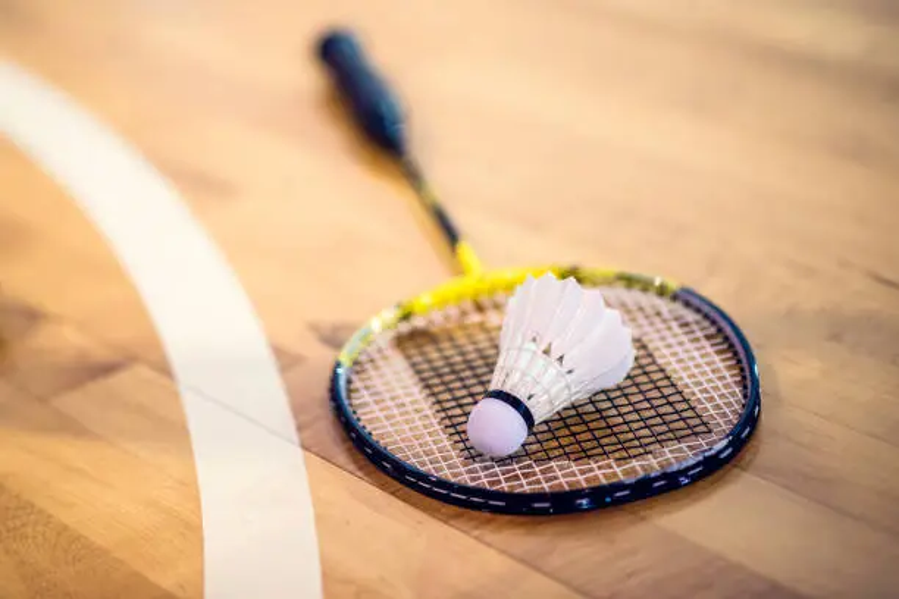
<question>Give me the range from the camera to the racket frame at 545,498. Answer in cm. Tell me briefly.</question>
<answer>About 78.6 centimeters from the camera.</answer>
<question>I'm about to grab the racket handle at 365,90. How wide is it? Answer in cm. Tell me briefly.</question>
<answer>Roughly 2.7 centimeters.</answer>
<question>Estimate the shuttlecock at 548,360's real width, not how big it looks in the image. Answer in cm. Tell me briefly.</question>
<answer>5.4 centimeters, roughly.</answer>
